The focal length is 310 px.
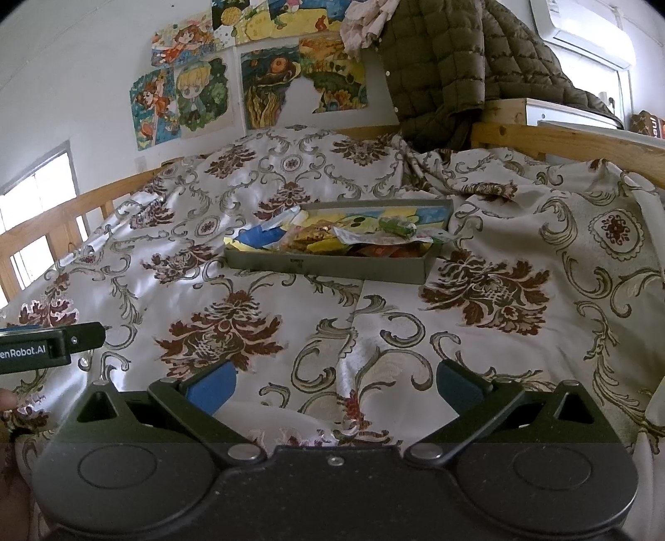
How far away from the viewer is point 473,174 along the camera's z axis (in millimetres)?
593

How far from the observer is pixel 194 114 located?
3.684 feet

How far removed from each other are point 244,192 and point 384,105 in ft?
2.669

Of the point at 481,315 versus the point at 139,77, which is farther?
the point at 139,77

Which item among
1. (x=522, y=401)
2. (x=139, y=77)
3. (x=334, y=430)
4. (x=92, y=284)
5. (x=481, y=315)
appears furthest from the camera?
(x=139, y=77)

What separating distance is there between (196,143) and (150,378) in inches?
49.89

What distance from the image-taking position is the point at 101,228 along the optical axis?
608mm

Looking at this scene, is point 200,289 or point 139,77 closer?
point 200,289

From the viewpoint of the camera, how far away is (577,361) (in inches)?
7.93

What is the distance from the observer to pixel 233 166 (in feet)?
2.695

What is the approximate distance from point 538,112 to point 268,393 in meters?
0.775

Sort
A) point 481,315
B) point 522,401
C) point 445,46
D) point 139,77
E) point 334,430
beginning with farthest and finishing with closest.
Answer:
point 139,77, point 445,46, point 481,315, point 334,430, point 522,401

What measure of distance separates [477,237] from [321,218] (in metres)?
0.355

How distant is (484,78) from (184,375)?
3.181 feet

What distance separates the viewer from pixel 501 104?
1.995 ft

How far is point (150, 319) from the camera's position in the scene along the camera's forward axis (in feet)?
1.178

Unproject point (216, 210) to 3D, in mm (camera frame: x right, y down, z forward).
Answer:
(-304, -192, 725)

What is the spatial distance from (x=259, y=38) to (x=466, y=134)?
0.967m

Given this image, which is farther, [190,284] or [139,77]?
[139,77]

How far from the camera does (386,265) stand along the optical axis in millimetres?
381

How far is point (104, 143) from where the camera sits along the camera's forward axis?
1.112 metres

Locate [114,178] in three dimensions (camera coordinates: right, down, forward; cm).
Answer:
(-112.4, -54.8, 120.2)

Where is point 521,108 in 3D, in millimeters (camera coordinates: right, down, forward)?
(429, -414, 540)
